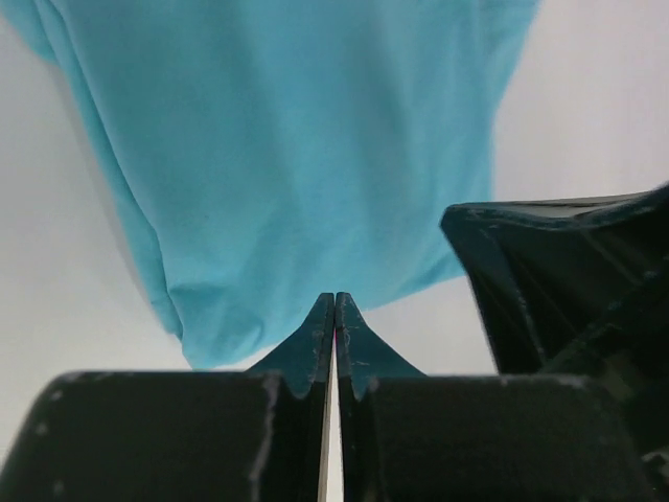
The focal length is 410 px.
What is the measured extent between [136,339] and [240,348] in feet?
0.186

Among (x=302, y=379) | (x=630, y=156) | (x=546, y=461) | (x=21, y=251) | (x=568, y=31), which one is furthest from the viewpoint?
(x=630, y=156)

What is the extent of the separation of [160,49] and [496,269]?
163mm

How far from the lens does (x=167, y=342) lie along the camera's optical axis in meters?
0.224

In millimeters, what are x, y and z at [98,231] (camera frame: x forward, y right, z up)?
(195, -117, 12)

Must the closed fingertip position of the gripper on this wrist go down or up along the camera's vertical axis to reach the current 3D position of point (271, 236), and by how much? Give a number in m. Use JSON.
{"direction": "up", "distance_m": 0.028}

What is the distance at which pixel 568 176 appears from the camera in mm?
285

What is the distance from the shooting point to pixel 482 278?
5.96 inches

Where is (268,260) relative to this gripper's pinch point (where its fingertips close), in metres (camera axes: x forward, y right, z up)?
(0.069, -0.035, 0.015)

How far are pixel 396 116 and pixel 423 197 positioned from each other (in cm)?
5.0

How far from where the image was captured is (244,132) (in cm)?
19.3

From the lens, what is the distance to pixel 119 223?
0.649ft

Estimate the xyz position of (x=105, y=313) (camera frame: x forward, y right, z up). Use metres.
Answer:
(0.208, -0.121, -0.030)

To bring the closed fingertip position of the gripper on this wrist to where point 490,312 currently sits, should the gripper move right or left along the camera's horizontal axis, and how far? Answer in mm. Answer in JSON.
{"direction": "right", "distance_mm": 58}

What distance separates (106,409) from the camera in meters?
0.030

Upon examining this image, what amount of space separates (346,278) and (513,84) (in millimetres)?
162

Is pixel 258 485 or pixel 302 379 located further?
pixel 302 379

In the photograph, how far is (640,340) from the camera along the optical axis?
0.275 ft

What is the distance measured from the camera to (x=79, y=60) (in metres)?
0.160

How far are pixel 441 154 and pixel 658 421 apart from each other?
18.6cm

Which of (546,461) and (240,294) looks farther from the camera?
(240,294)

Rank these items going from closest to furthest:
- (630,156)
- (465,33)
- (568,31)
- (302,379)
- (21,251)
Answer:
(302,379), (21,251), (465,33), (568,31), (630,156)

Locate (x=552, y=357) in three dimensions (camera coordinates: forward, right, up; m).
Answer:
(0.115, 0.063, -0.029)

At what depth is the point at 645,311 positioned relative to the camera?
0.083 m

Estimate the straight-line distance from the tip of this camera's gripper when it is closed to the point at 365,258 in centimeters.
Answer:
9.4

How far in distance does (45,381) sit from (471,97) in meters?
0.282

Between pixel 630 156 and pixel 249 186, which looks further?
pixel 630 156
